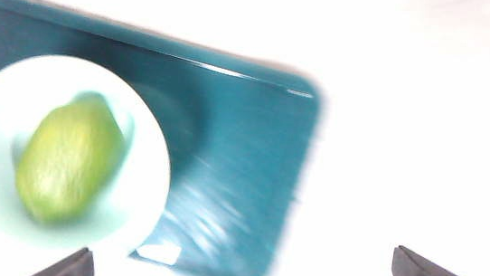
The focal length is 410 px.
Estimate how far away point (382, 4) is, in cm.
27.1
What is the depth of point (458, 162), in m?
0.284
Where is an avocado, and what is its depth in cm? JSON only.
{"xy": [69, 161], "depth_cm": 23.3}
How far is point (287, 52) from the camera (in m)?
0.276
